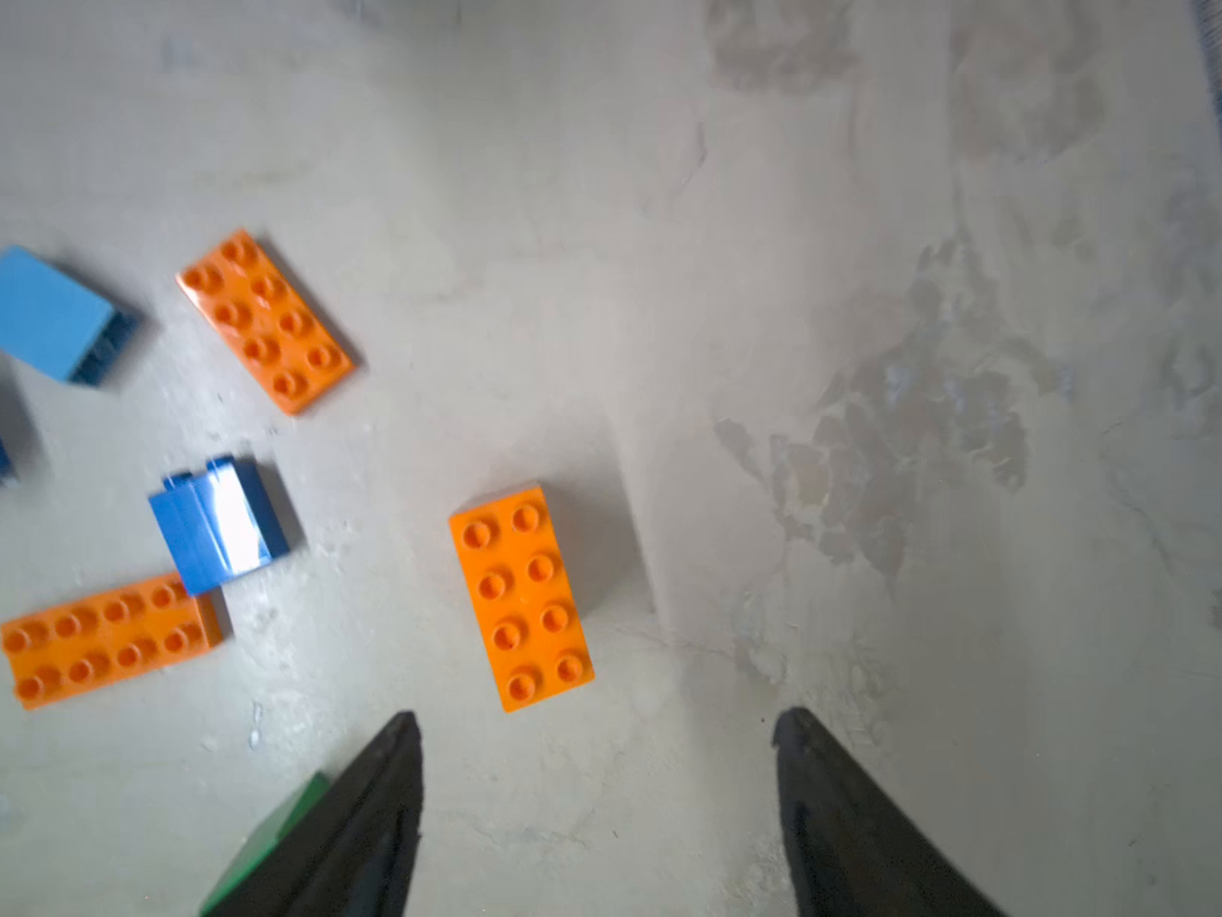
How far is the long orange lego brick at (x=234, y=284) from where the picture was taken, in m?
That's 0.202 metres.
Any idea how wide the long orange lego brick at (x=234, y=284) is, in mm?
About 32 millimetres.
